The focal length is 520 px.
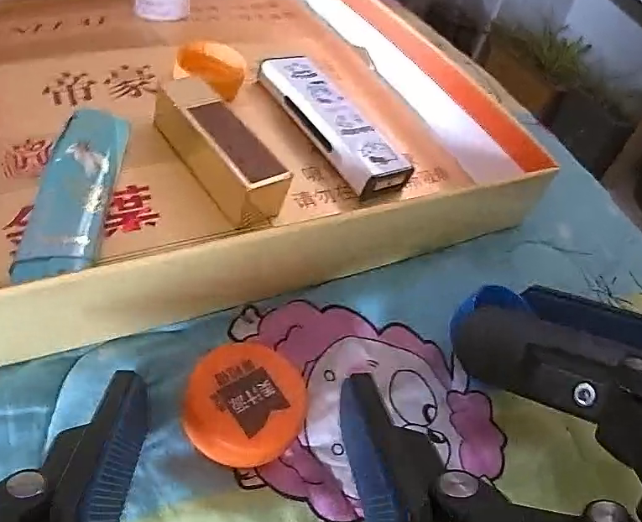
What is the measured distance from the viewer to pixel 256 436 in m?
0.114

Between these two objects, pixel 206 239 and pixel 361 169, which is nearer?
pixel 206 239

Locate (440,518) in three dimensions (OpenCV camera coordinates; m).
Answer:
(0.021, 0.042, 0.077)

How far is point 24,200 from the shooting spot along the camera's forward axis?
14.4 centimetres

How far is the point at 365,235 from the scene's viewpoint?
0.486 feet

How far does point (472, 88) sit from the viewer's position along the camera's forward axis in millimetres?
220

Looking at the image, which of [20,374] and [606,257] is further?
[606,257]

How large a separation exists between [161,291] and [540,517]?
96mm

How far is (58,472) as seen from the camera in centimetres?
7.7

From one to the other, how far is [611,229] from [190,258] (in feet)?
0.741

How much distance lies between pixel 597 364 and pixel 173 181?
0.140 meters

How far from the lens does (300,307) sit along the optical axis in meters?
0.152

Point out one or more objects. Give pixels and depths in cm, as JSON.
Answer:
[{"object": "yellow tray", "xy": [122, 326], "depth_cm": 12.4}, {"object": "gold box", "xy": [223, 159], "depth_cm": 15.8}, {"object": "teal box", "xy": [72, 196], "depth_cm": 13.6}, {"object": "orange cap", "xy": [244, 408], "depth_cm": 11.7}, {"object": "white box", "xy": [336, 125], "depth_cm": 19.6}]

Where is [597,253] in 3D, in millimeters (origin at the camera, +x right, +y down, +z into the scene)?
(134, -3, 225)

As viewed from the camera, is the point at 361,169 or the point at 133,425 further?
the point at 361,169

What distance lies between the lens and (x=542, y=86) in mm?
1183

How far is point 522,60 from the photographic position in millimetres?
1204

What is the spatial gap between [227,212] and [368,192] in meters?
0.055
